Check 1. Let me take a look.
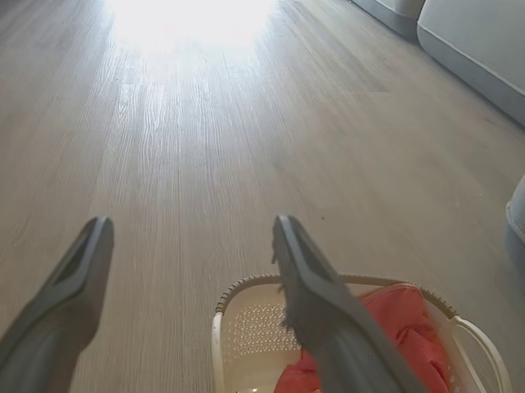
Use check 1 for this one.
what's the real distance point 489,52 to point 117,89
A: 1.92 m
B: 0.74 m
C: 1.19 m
C
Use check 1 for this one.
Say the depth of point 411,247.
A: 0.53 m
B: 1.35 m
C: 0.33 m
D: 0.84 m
D
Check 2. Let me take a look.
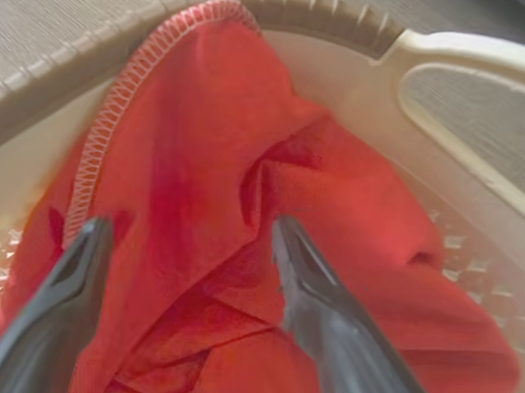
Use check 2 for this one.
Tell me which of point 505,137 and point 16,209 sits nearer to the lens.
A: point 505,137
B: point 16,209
B
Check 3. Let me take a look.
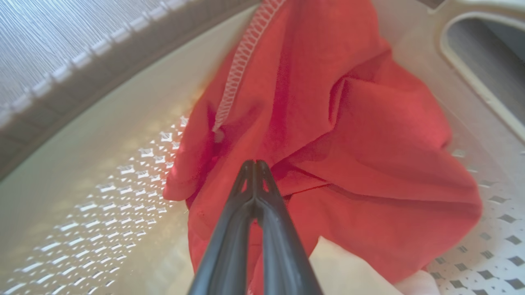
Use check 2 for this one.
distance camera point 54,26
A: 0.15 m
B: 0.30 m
B
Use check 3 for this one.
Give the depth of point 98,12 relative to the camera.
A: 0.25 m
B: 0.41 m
A
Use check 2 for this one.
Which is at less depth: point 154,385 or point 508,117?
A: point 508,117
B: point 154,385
B
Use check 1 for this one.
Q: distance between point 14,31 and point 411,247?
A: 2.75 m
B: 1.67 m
B
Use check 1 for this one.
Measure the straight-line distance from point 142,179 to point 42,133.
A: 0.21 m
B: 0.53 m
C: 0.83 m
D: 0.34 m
D
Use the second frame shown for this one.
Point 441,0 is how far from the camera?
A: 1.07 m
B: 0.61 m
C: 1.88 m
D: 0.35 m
D
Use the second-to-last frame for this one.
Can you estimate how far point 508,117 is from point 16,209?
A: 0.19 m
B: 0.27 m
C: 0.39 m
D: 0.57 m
C
